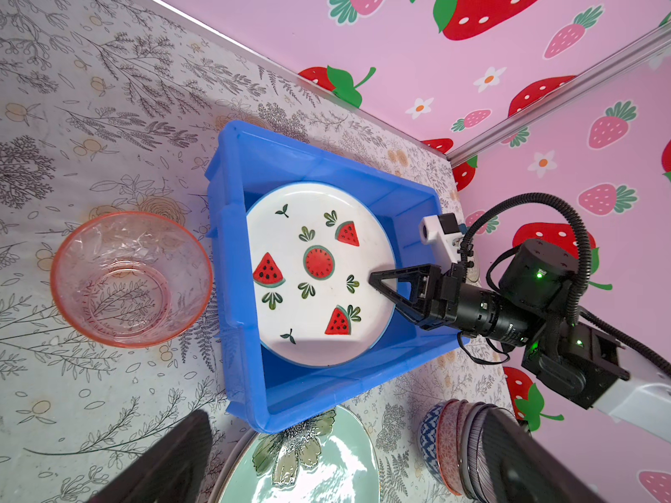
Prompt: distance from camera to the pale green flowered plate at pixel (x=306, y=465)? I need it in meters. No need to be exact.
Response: 0.29 m

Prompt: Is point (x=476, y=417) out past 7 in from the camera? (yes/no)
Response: Yes

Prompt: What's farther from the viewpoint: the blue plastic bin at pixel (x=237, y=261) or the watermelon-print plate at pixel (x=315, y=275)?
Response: The watermelon-print plate

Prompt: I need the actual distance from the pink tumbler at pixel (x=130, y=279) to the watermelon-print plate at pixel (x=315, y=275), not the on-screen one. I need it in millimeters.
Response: 178 mm

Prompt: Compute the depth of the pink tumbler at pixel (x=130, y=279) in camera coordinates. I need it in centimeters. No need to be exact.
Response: 26 cm

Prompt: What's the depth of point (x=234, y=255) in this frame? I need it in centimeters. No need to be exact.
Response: 22 cm

